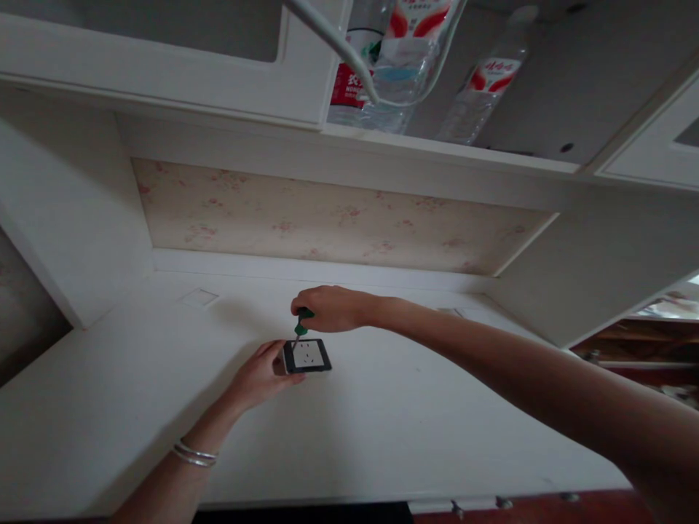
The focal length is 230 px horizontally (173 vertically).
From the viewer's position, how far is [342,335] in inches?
20.22

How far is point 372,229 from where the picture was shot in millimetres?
715

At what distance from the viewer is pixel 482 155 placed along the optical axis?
1.160 feet

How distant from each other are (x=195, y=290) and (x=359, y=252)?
52.4cm

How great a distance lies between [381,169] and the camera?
59.4cm

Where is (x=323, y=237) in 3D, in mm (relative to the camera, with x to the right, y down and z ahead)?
(-84, -98, 691)

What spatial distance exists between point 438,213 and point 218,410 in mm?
782

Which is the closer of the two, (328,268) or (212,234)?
(212,234)

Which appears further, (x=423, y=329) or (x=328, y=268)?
(x=328, y=268)

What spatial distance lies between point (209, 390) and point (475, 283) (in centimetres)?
93.2

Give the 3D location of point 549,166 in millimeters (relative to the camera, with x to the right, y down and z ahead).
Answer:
(273, -177, 380)

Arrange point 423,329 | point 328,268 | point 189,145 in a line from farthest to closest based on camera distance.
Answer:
point 328,268, point 189,145, point 423,329

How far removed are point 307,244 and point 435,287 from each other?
19.82 inches

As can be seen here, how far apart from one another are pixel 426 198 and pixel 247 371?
2.282 feet

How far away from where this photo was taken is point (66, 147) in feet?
0.955

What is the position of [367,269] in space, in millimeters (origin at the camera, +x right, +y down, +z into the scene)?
(54, 32, 794)

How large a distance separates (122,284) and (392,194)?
0.773m

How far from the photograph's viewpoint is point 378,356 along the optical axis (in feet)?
1.657

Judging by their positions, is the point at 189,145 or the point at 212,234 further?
the point at 212,234

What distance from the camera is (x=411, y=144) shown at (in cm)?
31.6

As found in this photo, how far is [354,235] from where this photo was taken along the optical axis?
71.4cm

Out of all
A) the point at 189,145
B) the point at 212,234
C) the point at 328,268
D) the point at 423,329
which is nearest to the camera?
the point at 423,329

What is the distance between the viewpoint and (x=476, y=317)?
0.863 metres
